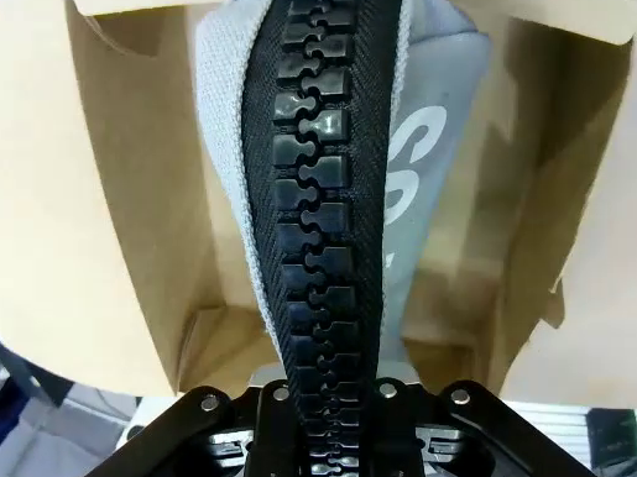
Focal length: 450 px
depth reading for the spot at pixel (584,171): 0.14 m
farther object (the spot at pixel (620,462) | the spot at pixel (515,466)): the spot at pixel (620,462)
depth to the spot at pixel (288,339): 0.08 m
